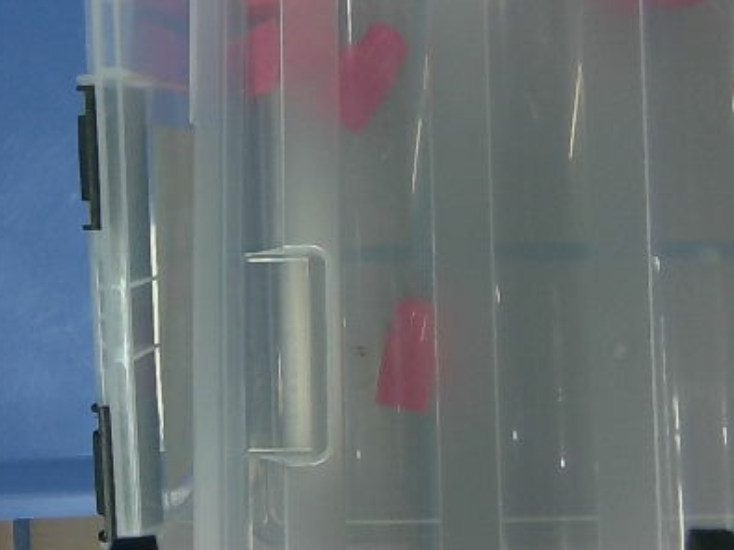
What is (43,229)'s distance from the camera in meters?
0.48

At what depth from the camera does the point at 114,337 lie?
32.1 cm

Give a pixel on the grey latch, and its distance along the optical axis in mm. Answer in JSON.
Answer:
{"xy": [88, 166], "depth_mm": 314}

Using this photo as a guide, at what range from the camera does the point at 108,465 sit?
0.33 metres

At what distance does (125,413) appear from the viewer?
32.5cm

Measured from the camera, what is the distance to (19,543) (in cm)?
50.8

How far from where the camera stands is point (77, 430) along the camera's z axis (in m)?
0.50

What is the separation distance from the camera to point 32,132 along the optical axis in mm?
472

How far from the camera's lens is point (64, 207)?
47.7 centimetres
